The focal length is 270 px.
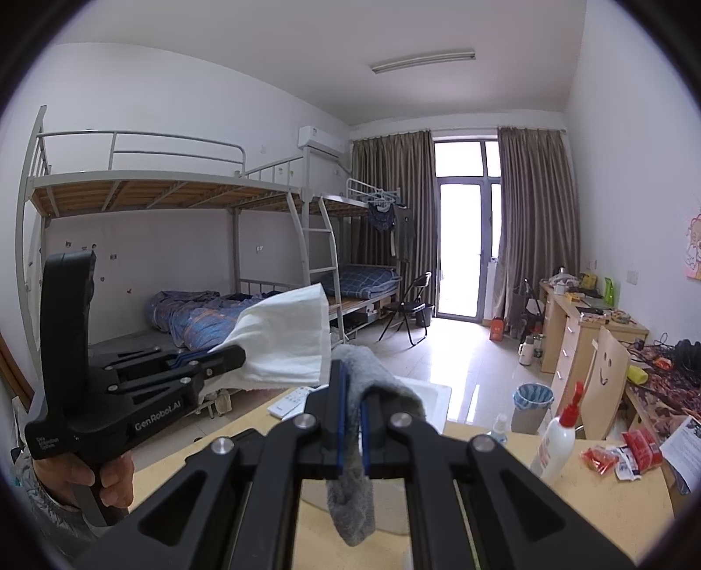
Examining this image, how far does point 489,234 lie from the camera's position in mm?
3229

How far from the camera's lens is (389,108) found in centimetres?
319.2

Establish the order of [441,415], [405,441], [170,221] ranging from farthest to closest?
[170,221] → [441,415] → [405,441]

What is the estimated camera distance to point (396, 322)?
3628 millimetres

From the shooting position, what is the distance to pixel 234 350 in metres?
0.190

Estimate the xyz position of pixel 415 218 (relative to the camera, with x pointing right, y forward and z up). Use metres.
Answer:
(0.900, 3.564, 1.122)

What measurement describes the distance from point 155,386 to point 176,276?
2.375m

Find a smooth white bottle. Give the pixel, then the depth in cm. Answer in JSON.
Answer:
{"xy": [556, 443], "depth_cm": 23.8}

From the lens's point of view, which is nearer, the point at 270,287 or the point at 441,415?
the point at 441,415

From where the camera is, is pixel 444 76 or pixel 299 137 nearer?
pixel 444 76

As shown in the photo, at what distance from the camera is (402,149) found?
3461mm

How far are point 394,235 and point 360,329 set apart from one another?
1.270 m

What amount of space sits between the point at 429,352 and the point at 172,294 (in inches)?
97.30

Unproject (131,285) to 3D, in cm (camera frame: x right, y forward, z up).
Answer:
(-177.0, 163.4, 10.9)

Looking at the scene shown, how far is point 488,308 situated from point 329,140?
10.526 feet

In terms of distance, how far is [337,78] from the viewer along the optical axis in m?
2.442

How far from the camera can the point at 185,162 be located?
1.911m

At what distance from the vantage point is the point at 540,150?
8.020ft
